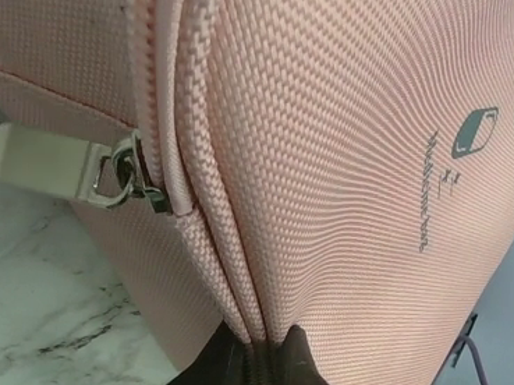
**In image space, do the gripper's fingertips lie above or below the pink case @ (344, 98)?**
The gripper's fingertips appear below the pink case @ (344, 98) in the frame.

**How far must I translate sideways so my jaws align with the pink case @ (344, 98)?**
Should be 20 mm to the right.

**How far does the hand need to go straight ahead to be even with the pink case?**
I'd say 24 mm.

